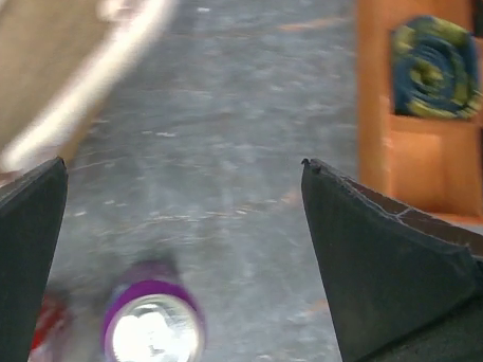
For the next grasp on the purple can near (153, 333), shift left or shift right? left
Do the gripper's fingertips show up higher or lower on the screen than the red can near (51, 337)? higher
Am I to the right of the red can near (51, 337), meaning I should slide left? yes
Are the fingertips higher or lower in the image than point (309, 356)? higher
